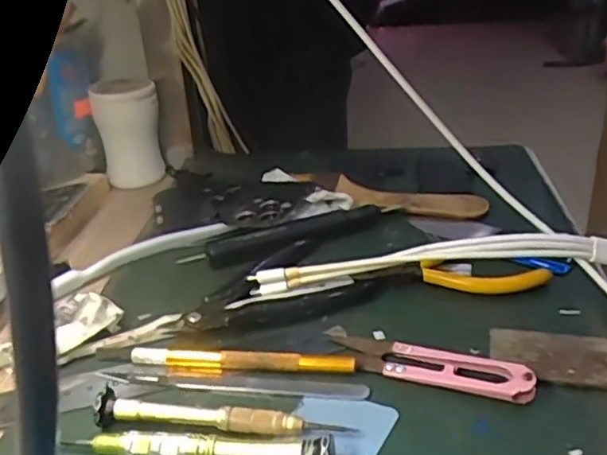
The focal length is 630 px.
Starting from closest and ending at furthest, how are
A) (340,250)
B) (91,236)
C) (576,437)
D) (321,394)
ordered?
(576,437)
(321,394)
(340,250)
(91,236)

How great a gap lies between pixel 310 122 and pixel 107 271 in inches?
9.02

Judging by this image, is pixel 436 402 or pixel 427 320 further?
pixel 427 320

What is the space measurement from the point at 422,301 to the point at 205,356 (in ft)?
0.413

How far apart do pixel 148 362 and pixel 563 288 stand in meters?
0.232

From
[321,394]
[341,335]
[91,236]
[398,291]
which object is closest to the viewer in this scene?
[321,394]

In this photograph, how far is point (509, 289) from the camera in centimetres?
35.3

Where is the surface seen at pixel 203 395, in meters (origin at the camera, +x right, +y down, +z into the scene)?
(-0.049, 0.082, 0.304)

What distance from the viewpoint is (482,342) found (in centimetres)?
32.2

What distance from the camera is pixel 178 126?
0.556m

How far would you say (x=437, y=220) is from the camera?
1.425 feet

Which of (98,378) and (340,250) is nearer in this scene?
(98,378)

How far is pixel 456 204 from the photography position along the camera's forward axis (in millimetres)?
445

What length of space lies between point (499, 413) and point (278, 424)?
9.9cm

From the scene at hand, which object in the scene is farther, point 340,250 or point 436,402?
point 340,250

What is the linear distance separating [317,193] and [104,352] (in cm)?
19.5

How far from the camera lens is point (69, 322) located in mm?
342

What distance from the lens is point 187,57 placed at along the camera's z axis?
0.492 m

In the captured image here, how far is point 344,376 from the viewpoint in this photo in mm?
303

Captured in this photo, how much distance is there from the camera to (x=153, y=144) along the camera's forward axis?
0.533 m

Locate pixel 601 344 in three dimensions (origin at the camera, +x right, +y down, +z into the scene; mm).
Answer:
(146, 57, 306)

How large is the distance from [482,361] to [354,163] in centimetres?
27.2

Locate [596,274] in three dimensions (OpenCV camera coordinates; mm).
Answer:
(156, 25, 334)
